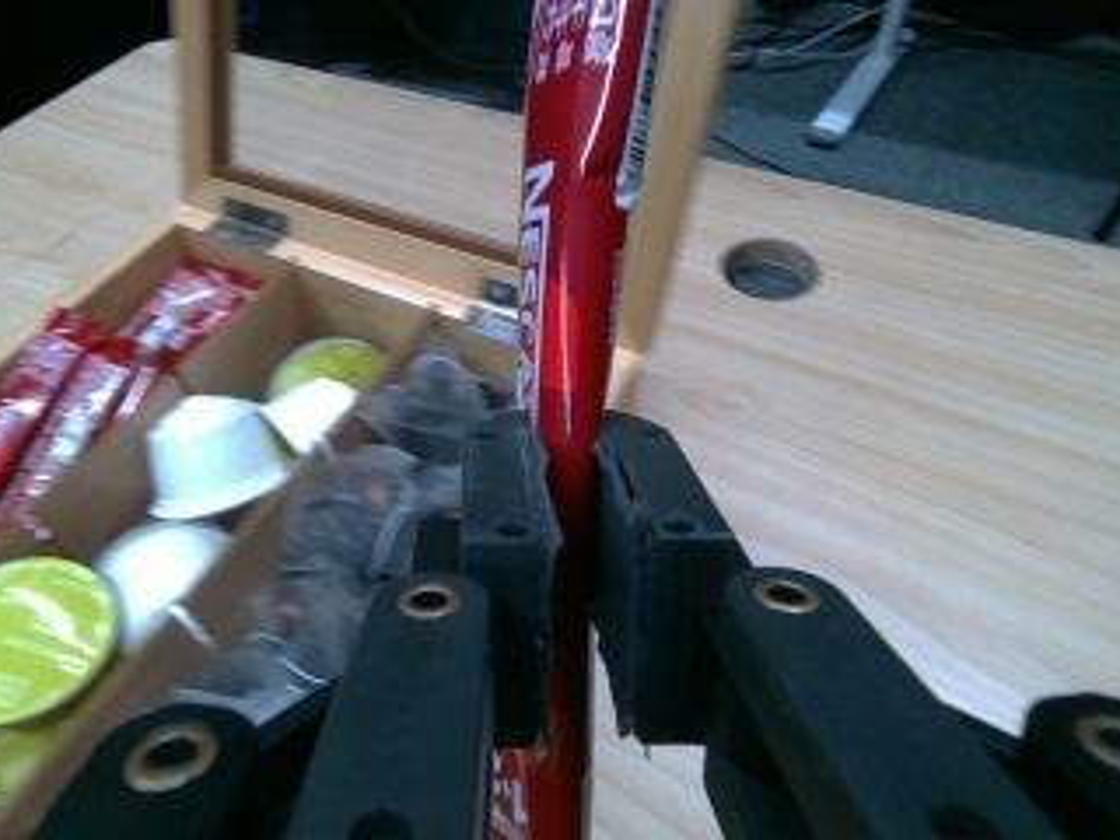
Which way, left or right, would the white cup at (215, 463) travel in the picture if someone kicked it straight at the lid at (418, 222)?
Right.
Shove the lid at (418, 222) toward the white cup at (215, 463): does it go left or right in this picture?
Left.
